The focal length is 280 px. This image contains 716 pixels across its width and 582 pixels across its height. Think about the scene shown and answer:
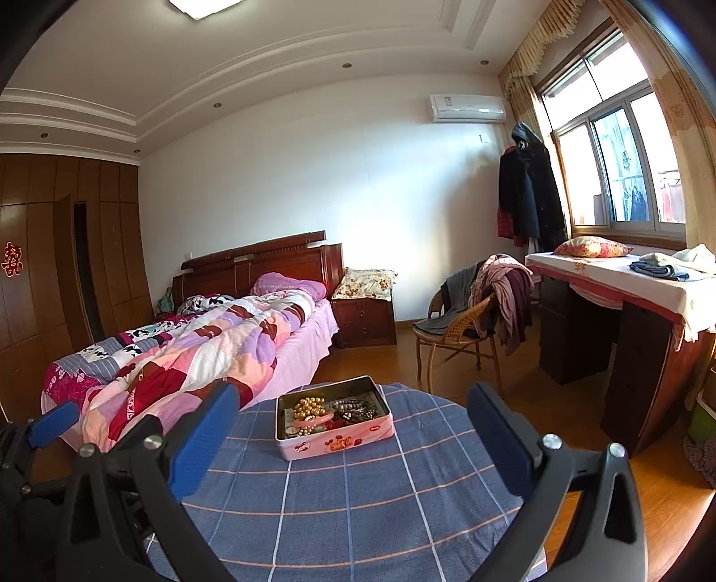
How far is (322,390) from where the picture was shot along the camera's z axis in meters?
0.55

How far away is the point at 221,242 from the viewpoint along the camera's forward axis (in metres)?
2.78

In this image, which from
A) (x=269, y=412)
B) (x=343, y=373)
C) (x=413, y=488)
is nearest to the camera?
(x=413, y=488)

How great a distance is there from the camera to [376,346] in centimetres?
242.5

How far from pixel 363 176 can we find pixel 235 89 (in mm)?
1708

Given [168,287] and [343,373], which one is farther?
[168,287]

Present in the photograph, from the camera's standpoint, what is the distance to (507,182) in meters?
1.84

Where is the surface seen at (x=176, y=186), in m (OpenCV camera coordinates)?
(-2.182, -1.503, 2.712)

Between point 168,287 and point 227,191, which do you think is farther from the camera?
point 168,287

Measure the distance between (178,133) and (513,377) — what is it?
422.8 cm

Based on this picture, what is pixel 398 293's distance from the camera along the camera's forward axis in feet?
8.77

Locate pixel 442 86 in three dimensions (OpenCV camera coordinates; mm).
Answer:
(994, -2346, 2112)

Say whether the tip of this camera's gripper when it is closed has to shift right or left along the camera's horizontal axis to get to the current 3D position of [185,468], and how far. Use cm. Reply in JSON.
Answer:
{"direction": "left", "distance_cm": 5.4}

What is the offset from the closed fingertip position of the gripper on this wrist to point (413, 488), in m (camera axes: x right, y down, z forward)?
(0.087, 0.214, 0.179)

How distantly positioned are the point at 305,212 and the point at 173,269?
1.88 meters

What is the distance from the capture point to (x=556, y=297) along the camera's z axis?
1228 millimetres

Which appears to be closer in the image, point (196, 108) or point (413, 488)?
point (413, 488)

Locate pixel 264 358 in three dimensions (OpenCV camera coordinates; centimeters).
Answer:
(-35.3, 22.0, 109.3)

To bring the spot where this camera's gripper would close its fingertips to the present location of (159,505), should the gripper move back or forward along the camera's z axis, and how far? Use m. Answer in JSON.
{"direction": "back", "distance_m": 0.089}

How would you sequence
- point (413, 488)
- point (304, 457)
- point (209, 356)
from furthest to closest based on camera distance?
1. point (209, 356)
2. point (304, 457)
3. point (413, 488)

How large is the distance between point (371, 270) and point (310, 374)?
119.5 cm

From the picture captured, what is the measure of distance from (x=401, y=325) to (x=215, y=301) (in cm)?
181.8

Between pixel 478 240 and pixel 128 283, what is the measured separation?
4.16m

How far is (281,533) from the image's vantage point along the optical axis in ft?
0.83

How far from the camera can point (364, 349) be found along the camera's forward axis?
7.827 feet

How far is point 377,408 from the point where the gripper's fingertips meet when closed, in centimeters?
41.9

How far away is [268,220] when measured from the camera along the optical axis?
2.67m
